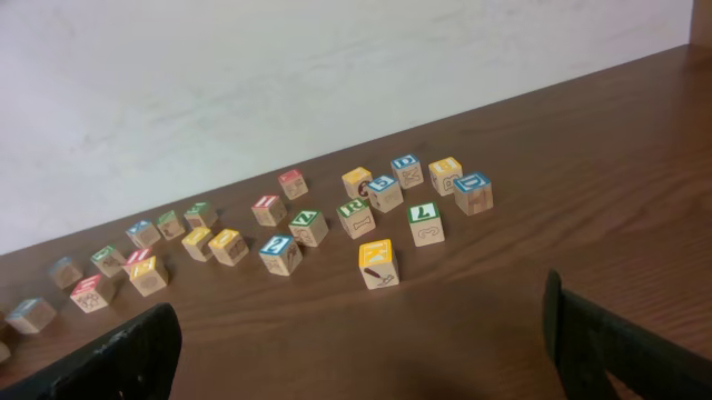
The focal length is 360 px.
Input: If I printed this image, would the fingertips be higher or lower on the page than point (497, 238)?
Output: Lower.
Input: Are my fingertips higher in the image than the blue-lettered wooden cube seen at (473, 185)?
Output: No.
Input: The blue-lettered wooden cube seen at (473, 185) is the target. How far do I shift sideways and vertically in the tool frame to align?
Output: 12 cm right / 7 cm down.
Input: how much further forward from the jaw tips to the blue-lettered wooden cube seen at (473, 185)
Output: 27 cm.
